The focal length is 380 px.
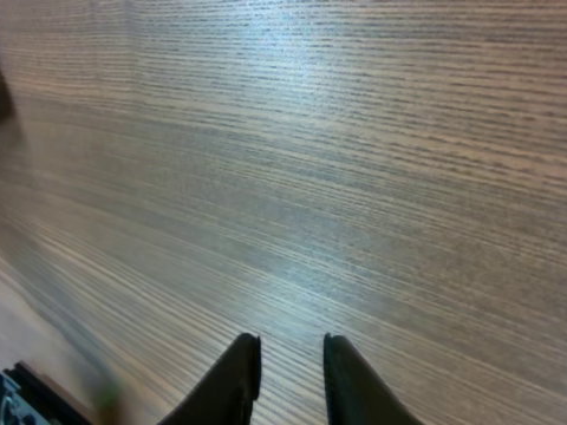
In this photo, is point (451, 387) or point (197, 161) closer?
point (451, 387)

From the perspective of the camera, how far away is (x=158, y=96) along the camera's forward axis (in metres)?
0.243

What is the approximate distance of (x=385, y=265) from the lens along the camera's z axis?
188 mm

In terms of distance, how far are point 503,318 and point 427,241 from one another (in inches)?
1.80

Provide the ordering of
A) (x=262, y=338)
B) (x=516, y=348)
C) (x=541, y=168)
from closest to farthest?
1. (x=541, y=168)
2. (x=516, y=348)
3. (x=262, y=338)

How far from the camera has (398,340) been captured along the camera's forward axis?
0.194 meters

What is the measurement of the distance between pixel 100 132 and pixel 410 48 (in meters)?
0.226

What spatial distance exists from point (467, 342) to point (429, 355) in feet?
0.067

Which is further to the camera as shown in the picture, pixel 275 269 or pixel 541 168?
pixel 275 269

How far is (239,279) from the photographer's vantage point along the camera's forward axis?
0.801ft

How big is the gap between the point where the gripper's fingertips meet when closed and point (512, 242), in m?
0.112

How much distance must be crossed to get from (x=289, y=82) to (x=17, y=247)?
374 mm

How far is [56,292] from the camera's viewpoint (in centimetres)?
38.7

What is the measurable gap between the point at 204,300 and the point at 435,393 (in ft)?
0.508

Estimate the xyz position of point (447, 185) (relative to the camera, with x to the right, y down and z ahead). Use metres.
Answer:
(0.071, -0.011, 0.163)

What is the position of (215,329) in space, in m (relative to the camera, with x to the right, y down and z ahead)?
(-0.047, 0.082, 0.268)

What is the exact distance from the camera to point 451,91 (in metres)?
0.154

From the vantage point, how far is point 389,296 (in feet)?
0.626

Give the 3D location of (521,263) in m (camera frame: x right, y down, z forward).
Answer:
(0.098, 0.021, 0.155)

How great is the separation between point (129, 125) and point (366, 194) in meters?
0.175

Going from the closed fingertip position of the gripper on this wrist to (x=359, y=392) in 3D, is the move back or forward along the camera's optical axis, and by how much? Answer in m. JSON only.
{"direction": "back", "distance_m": 0.032}

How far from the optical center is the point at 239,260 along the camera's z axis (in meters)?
0.240

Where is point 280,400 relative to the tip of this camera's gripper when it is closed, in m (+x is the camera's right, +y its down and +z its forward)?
(-0.004, 0.089, 0.157)

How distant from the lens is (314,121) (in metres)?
0.190

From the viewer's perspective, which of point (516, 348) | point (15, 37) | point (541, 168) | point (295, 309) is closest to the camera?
point (541, 168)

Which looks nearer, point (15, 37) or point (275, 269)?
point (275, 269)

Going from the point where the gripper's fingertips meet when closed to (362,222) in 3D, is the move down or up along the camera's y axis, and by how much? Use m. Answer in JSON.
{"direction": "up", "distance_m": 0.030}
